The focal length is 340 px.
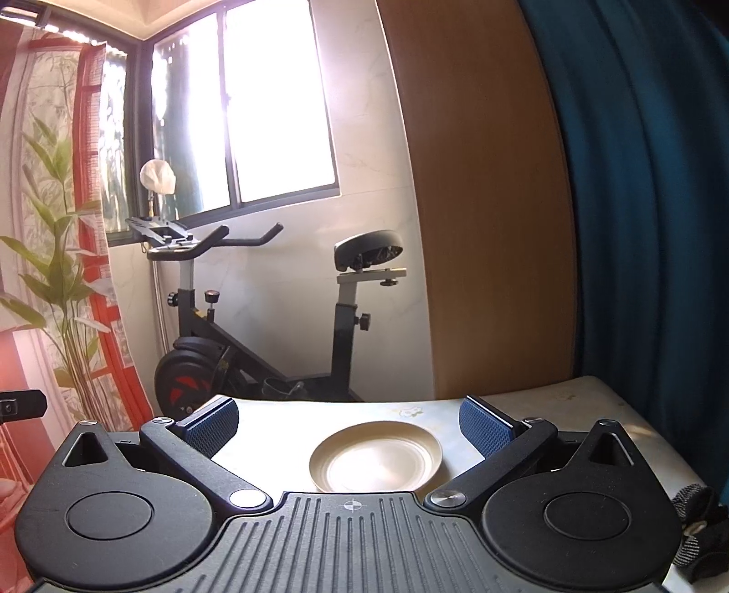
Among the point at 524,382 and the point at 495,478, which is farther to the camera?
the point at 524,382

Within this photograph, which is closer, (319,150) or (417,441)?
(417,441)

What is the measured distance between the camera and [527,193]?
548mm

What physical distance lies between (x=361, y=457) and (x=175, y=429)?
45.9 centimetres

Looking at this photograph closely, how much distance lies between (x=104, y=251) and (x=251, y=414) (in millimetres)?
660

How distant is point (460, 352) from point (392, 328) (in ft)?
2.123

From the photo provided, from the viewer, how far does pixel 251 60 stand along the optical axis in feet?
4.053

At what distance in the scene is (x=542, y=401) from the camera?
0.558m

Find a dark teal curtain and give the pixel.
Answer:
(646,182)

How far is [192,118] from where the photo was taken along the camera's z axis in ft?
4.544

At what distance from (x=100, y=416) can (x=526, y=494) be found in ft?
3.370

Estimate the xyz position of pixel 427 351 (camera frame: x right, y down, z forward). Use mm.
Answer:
(299, 118, 1290)

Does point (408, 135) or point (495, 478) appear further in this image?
point (408, 135)

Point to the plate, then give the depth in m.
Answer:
[375, 459], 0.495 m

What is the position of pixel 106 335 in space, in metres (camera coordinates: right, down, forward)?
(-0.701, 0.044, 0.806)

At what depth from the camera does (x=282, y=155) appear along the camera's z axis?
1.340 meters

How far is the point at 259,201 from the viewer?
1.387 meters

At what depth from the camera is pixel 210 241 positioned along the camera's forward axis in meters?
0.819

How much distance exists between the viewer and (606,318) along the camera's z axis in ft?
1.788
